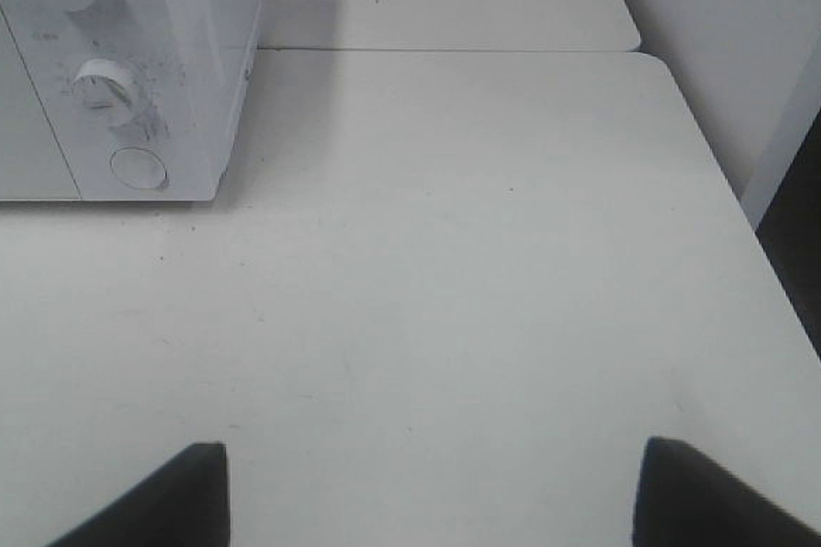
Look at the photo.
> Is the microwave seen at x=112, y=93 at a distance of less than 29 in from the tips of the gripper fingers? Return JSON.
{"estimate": true}
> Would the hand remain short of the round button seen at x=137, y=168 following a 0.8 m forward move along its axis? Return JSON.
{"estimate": false}
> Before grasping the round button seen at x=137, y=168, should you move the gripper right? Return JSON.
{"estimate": false}
